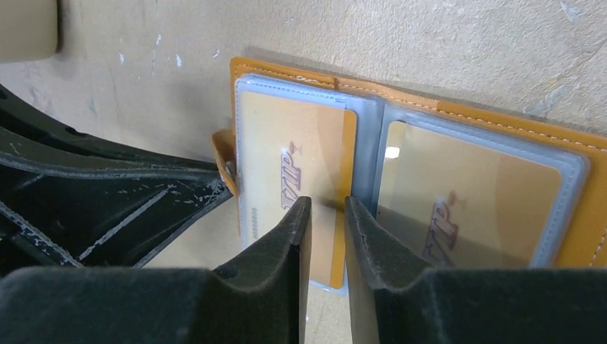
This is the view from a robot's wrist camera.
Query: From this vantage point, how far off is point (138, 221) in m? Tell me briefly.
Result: I'd say 0.185 m.
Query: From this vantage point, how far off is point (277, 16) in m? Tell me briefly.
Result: I'd say 0.158 m.
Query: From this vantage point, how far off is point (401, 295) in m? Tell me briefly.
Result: I'd say 0.042 m.
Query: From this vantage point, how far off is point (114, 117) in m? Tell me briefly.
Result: I'd say 0.300 m.
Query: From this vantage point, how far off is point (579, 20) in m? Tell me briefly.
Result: I'd say 0.090 m.
